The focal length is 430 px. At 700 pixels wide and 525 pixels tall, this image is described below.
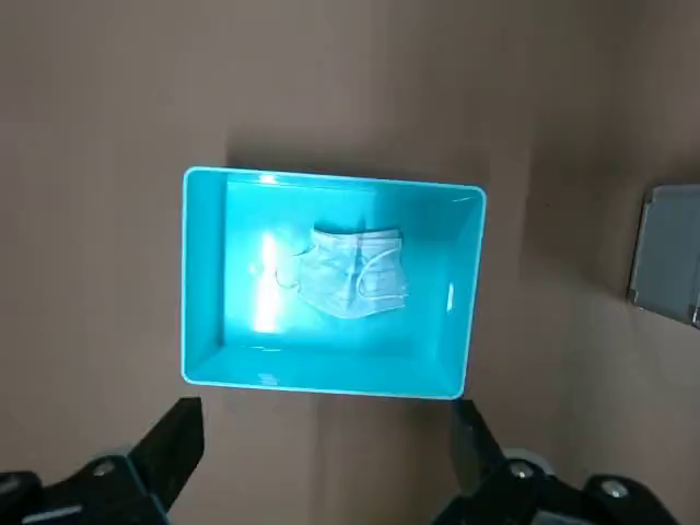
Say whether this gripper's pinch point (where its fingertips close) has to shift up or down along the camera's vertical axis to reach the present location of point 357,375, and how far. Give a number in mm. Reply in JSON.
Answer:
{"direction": "down", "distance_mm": 80}

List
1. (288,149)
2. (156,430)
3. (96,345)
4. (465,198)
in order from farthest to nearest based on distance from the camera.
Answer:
(96,345)
(288,149)
(465,198)
(156,430)

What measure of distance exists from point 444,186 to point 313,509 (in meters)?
0.492

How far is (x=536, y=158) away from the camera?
1.780 feet

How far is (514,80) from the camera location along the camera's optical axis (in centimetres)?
52.8

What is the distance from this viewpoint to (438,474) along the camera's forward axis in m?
0.608

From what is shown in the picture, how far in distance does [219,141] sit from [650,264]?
0.566 metres

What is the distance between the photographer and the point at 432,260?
56.1 centimetres

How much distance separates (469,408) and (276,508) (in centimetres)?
58.7

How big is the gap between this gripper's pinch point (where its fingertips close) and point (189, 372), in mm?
377

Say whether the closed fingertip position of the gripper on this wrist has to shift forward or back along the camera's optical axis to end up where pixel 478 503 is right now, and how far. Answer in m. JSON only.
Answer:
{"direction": "back", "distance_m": 0.078}

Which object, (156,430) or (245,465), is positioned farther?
(245,465)

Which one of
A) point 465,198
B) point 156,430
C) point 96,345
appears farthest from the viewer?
point 96,345

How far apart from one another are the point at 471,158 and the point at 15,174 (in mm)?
582

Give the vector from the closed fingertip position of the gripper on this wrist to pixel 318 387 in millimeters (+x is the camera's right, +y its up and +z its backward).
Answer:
(-29, -85, -326)

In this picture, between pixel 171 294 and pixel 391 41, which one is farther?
pixel 171 294

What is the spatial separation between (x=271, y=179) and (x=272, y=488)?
0.436 meters

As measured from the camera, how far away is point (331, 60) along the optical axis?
0.521 m

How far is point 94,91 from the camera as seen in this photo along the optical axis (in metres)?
0.522

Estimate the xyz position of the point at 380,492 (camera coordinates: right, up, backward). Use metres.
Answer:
(0.041, -0.325, -0.611)

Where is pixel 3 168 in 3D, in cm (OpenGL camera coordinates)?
(-44.2, 12.7, -53.4)

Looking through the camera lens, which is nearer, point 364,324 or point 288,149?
point 288,149

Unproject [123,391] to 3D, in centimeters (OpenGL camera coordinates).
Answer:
(-31.6, -16.9, -58.2)

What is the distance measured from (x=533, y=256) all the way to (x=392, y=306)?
0.199 metres

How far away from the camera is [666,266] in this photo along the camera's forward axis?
50.1 cm

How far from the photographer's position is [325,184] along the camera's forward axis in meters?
0.500

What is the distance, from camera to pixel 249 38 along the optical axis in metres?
0.516
